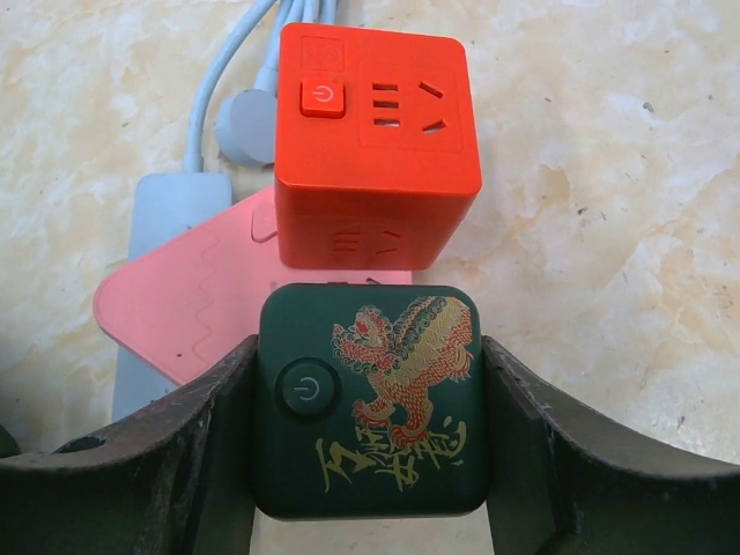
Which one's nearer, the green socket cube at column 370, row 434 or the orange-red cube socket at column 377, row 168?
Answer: green socket cube
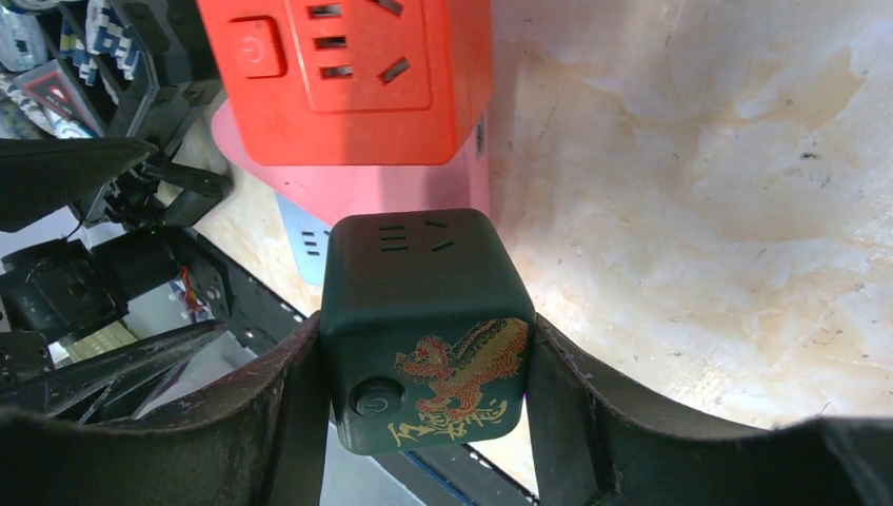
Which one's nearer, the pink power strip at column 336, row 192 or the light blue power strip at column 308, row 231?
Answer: pink power strip
